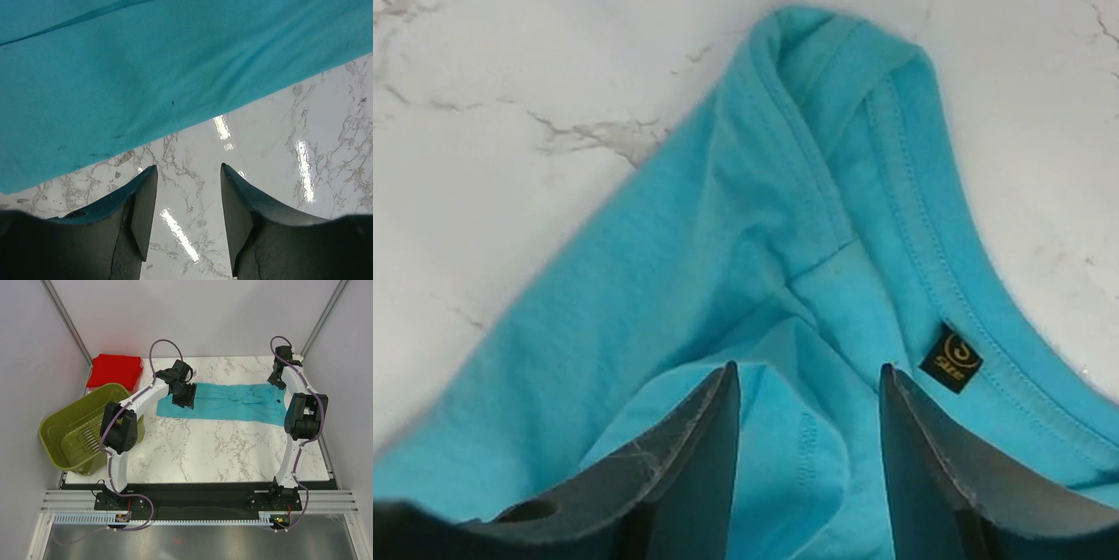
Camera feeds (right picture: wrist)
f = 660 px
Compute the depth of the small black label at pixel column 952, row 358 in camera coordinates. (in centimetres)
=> I'd say 21.2 centimetres.
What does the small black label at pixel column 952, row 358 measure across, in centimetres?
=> Probably around 1.6 centimetres.
